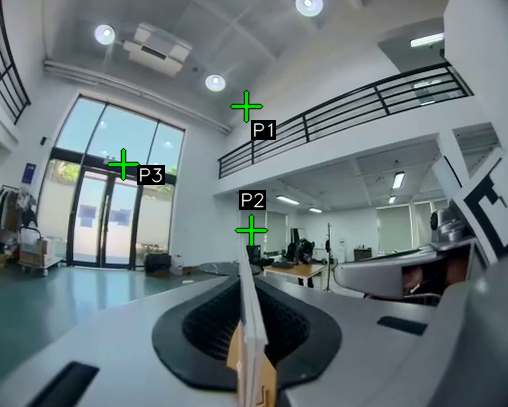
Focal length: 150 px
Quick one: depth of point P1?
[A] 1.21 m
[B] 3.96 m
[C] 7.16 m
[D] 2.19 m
B
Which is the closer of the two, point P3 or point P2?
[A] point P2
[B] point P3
B
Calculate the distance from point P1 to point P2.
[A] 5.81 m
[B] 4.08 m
B
